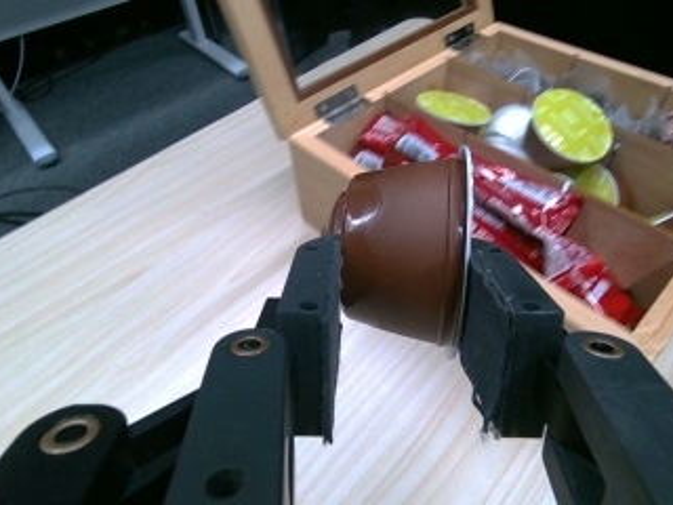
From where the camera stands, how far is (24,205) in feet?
4.669

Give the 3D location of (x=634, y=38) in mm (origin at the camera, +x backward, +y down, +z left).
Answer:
(-498, -243, -338)

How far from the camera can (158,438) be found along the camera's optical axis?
0.217 ft

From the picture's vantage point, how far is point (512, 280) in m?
0.085

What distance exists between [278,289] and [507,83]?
8.59 inches

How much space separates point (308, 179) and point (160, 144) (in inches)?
56.17

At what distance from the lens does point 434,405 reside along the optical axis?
247mm

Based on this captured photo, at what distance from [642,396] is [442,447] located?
0.193 m

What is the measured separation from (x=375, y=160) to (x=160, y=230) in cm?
17.4

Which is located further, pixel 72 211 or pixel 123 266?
pixel 72 211

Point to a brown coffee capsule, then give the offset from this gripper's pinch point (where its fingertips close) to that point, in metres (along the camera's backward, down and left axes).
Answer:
(409, 251), offset (0.011, -0.008, -0.001)

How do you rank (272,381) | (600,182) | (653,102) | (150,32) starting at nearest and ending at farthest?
(272,381), (600,182), (653,102), (150,32)

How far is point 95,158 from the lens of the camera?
1.549 meters

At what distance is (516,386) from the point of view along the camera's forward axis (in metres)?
0.077

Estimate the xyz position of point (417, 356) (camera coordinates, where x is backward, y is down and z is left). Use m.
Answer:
(-0.267, 0.062, -0.048)

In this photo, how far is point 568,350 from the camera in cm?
6.8

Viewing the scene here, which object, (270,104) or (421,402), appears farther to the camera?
(270,104)

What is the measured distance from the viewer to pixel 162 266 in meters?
0.331
